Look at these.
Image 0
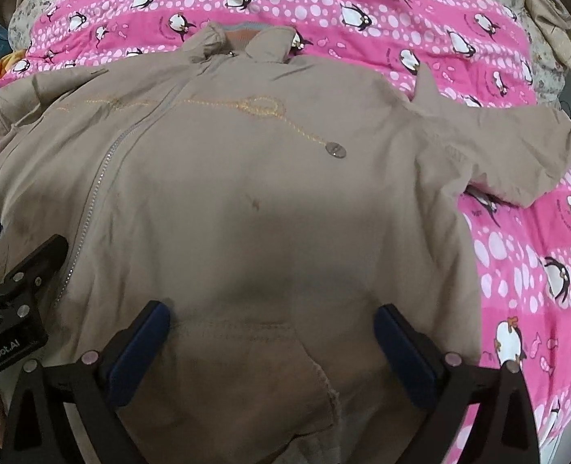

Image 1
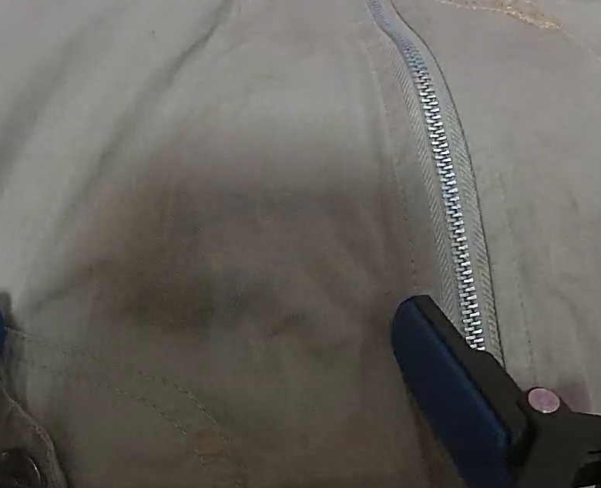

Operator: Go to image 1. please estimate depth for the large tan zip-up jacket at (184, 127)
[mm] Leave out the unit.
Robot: 125
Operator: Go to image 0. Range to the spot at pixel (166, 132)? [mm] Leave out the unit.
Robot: 146
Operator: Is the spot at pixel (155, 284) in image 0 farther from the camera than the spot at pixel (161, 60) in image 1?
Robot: Nope
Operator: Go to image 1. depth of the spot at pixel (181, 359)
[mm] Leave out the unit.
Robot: 97
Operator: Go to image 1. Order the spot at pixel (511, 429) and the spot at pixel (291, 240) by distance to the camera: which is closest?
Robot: spot at pixel (511, 429)
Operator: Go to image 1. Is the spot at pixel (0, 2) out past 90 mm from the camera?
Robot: Yep
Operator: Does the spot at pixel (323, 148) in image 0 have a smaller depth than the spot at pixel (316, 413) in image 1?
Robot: Nope
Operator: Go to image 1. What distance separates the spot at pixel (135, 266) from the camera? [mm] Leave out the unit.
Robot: 103
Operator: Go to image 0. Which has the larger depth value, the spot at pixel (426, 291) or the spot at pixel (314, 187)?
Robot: spot at pixel (314, 187)
